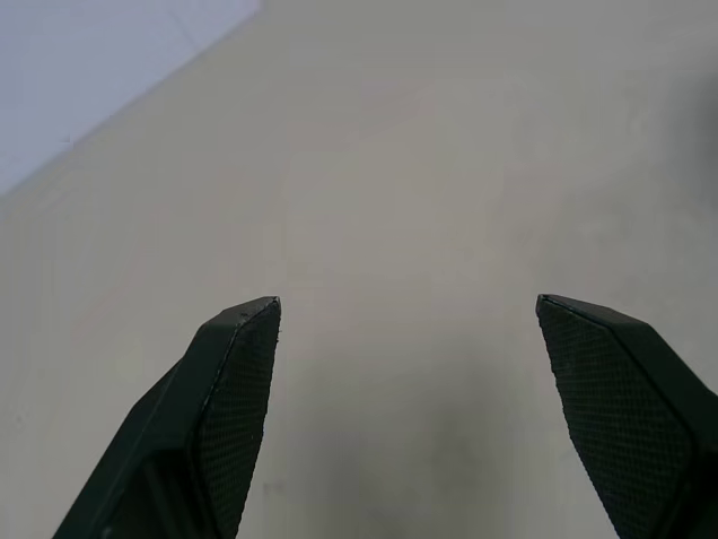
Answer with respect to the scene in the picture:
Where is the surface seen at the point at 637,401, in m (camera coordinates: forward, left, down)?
(0.067, -0.042, 0.020)

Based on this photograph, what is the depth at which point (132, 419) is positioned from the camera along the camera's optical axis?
6.2 cm

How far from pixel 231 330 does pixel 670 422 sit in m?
0.066

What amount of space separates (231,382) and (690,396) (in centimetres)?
6.6

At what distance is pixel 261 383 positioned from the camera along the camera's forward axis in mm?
86

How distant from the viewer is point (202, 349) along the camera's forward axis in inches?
2.76

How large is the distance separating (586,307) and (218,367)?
0.225 feet

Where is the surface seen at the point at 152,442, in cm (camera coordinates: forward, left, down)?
(5.7, 2.7, 2.2)

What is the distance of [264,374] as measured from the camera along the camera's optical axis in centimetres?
8.8

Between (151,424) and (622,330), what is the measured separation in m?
0.073

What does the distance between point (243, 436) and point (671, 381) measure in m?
0.066

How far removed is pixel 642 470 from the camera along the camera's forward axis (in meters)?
0.066

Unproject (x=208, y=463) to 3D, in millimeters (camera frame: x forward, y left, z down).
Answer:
(61, 21, 27)

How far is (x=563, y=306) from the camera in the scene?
9.0 cm

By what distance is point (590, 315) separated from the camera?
80 millimetres

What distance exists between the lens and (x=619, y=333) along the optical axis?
0.236 ft

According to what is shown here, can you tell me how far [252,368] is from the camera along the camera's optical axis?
80 mm
